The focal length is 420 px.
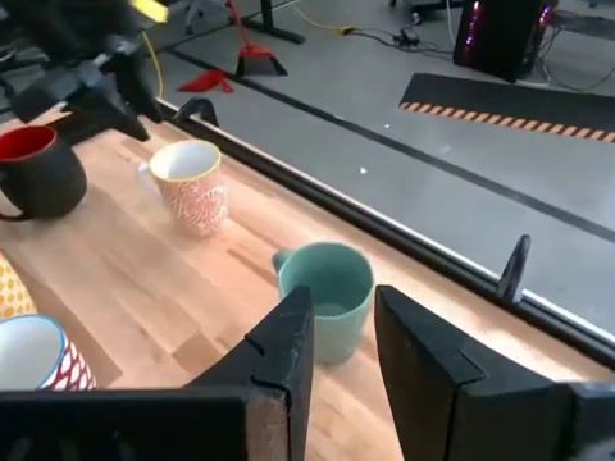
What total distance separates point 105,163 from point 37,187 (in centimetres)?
16.0

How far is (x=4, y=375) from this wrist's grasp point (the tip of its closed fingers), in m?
0.370

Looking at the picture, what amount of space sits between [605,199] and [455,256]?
5.652ft

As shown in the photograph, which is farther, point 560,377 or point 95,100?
point 560,377

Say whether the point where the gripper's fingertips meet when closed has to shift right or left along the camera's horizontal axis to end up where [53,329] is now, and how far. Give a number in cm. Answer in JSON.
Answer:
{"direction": "left", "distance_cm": 22.2}

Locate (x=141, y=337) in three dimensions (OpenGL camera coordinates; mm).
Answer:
(-181, -117, -454)

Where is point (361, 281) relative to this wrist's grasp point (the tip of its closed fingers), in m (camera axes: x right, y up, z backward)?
(0.041, -0.030, -0.293)

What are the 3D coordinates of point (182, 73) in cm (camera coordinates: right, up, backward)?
(-86.5, 108.6, -288.6)

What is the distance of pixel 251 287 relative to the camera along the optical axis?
0.497m

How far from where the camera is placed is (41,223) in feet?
1.937

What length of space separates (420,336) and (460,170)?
206.5 cm

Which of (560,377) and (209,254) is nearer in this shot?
(560,377)

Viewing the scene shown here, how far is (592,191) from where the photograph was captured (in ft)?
6.068

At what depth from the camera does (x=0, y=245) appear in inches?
22.11

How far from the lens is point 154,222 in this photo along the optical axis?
22.99 inches

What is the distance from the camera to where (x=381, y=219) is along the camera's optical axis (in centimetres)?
55.6

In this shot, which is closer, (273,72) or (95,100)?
(95,100)

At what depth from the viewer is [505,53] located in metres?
2.577

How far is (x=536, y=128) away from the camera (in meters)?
2.229

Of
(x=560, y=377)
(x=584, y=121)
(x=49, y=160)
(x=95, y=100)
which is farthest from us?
(x=584, y=121)

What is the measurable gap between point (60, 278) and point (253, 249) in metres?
0.241

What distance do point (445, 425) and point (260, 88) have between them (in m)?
2.807

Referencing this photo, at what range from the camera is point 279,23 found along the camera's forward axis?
3483mm

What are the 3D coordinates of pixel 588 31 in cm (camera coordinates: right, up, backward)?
(172.9, 122.6, -254.0)

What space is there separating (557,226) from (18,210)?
5.960ft

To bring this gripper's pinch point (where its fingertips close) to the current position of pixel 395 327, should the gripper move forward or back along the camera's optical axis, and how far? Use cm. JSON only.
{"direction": "back", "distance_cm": 2.2}

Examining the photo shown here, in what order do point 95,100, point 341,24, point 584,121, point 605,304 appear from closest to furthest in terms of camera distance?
1. point 95,100
2. point 605,304
3. point 584,121
4. point 341,24
